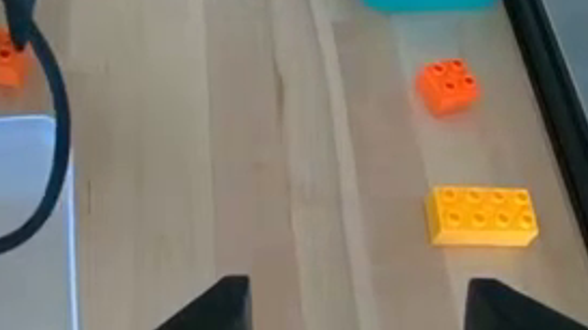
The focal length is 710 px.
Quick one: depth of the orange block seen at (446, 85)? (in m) The orange block seen at (446, 85) sits about 0.492 m away.
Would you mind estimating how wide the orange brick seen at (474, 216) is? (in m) 0.036 m wide.
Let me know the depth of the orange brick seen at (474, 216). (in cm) The camera is 43.8 cm from the orange brick seen at (474, 216).
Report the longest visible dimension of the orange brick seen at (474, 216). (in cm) 7.0 cm end to end.
